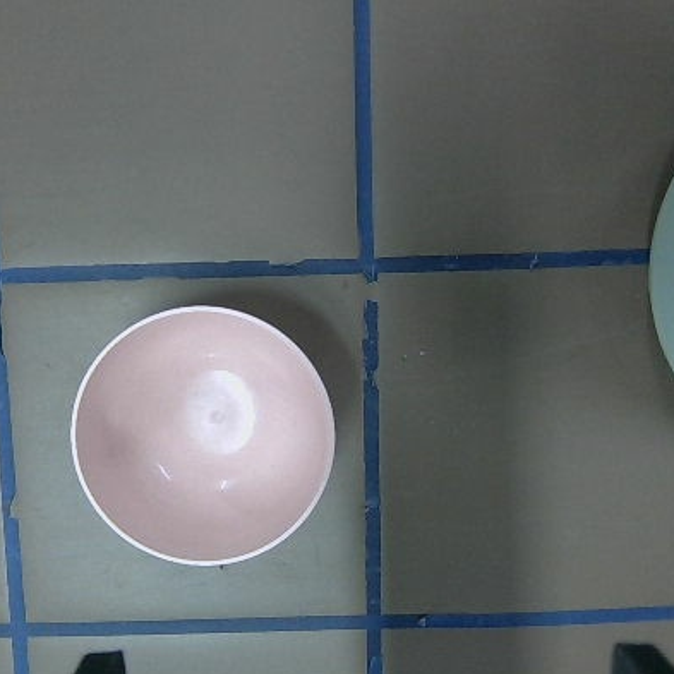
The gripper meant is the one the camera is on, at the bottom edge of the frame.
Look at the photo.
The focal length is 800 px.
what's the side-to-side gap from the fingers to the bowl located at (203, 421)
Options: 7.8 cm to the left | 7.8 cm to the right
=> 7.8 cm to the left
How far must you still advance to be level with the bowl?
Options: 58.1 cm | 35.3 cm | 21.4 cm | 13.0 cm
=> 35.3 cm
